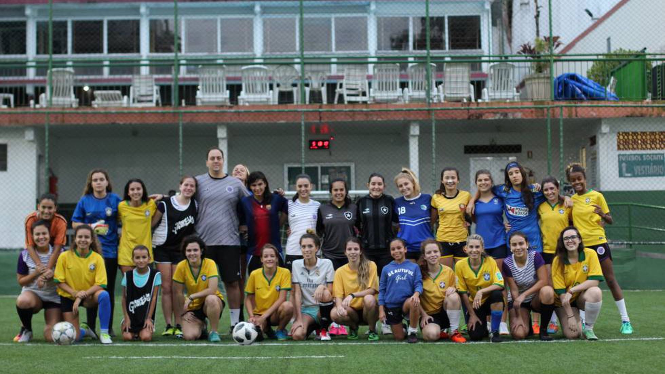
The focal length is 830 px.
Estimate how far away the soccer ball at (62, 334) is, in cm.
726.6
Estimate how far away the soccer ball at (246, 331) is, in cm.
713.7
